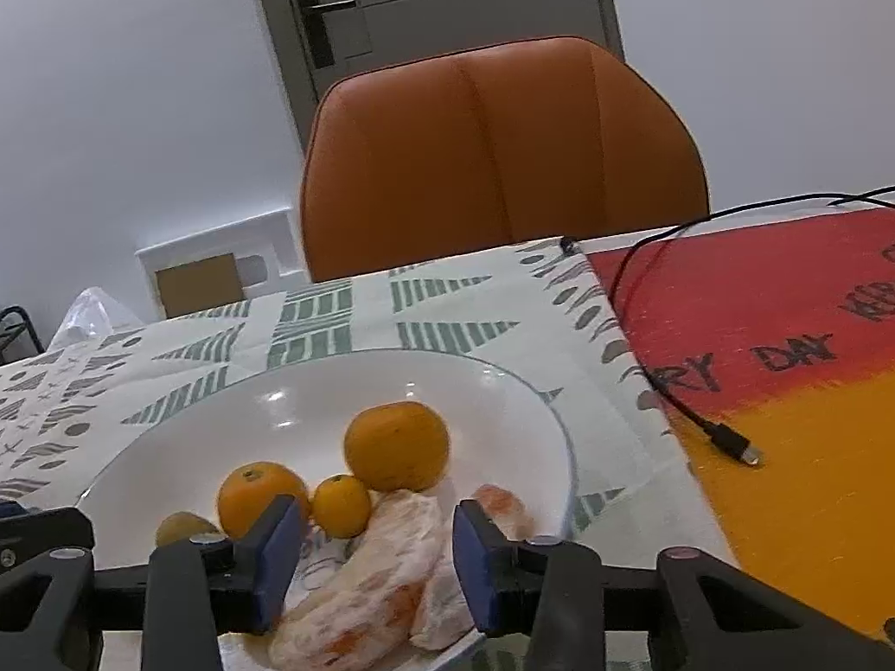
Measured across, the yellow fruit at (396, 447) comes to 4.2 cm.
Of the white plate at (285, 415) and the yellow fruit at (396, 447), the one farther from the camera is the white plate.
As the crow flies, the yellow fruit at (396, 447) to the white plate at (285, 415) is 8.0 cm.
